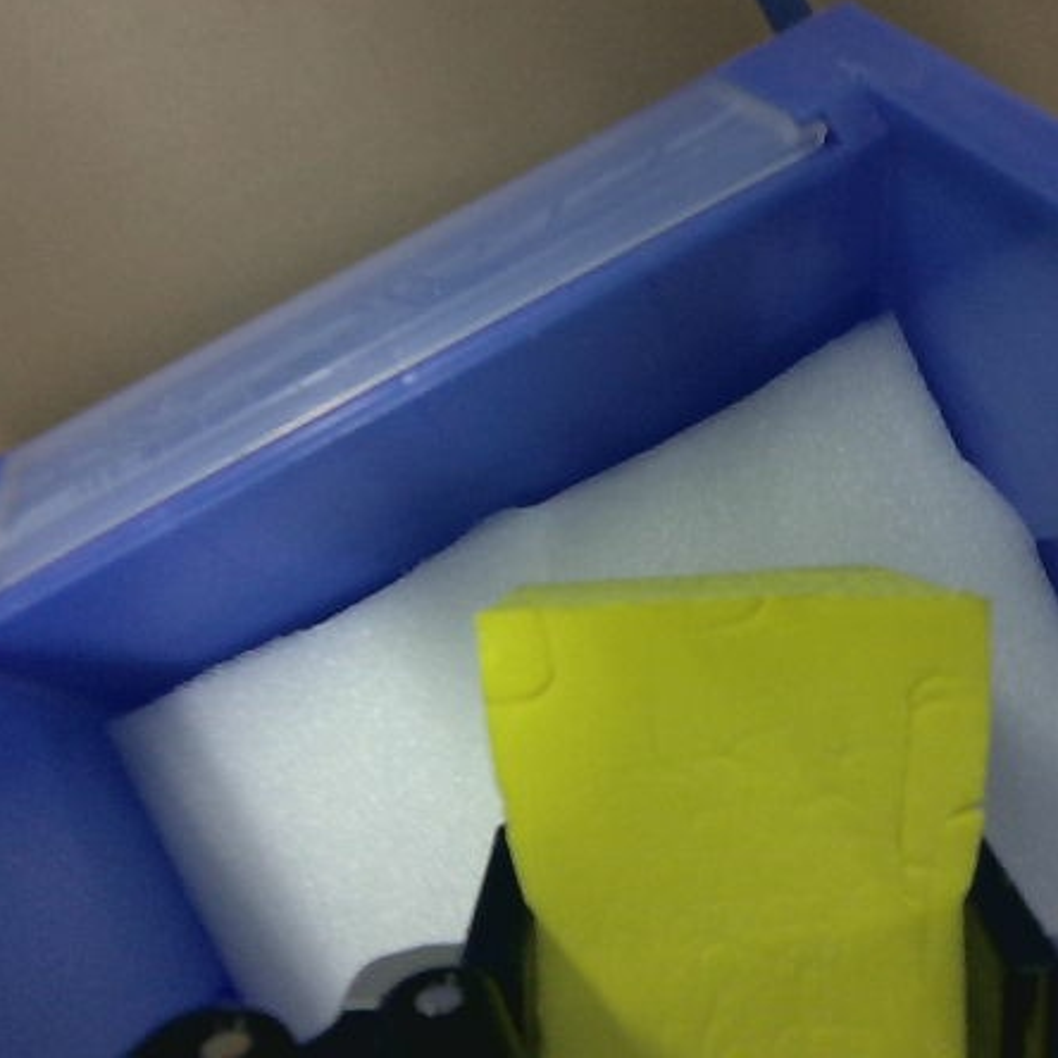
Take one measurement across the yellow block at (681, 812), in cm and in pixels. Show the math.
Physical size ≈ 5.5 cm
Endpoints: (506, 812), (982, 812)
Size in the image = 982 - 506 = 476 px
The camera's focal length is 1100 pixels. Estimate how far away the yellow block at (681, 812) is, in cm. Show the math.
Depth = focal length · physical size / size in the image = 1100 · 5.5 / 476 = 12.7 cm
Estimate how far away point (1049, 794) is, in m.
0.20
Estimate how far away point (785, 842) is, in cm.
12.8
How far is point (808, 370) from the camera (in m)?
0.21
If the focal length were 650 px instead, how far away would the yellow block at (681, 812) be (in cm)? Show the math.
Depth = focal length · physical size / size in the image = 650 · 5.5 / 476 = 7.5 cm
